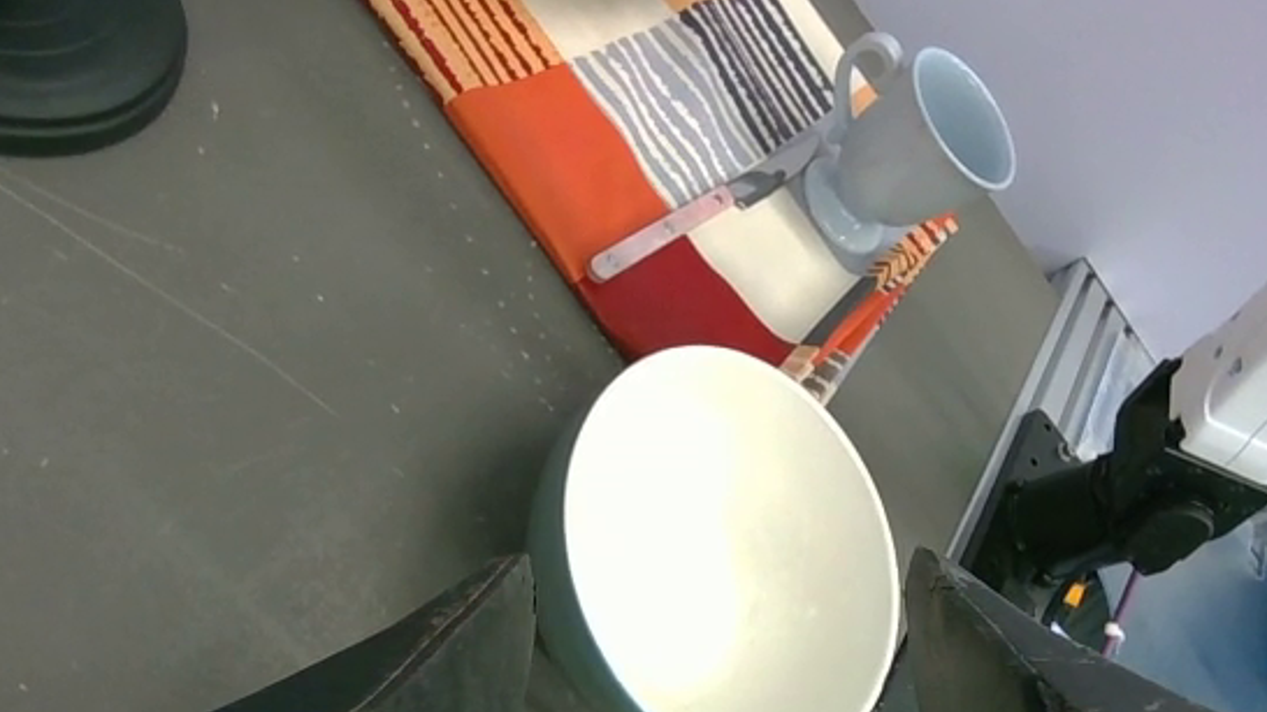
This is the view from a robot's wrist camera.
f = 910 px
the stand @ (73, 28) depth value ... 11 inches
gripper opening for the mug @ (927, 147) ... 4 inches
